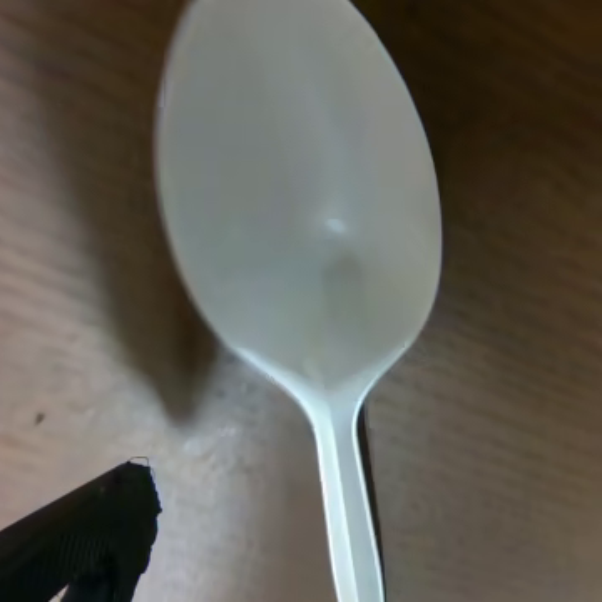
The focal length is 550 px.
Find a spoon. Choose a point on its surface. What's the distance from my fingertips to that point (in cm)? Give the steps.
Where the fingertips would meet: pixel (377, 494), depth ≈ 9.5 cm
Spoon: pixel (303, 218), depth ≈ 8.4 cm
Forward = object depth − fingertip depth = 8.4 − 9.5 = -1.1 cm
Right of the fingertips ≈ -1.1 cm
Down from the fingertips ≈ -4.7 cm
Total distance = √(forward² + right² + down²) = √((-1.1)² + (-1.1)² + (-4.7)²) = 5.0 cm
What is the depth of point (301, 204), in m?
0.083
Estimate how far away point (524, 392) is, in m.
0.104
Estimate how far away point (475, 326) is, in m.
0.096
